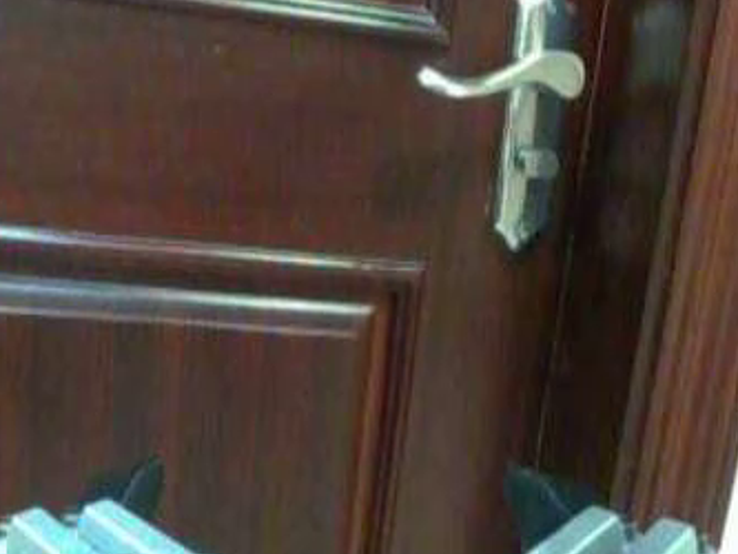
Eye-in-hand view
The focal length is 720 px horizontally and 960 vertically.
[INFO] camera depth of the surface at [694, 127]: 46 cm
[INFO] lens-to-surface at [482, 125] distance: 53 cm
[INFO] the surface at [173, 353] range from camera: 51 cm
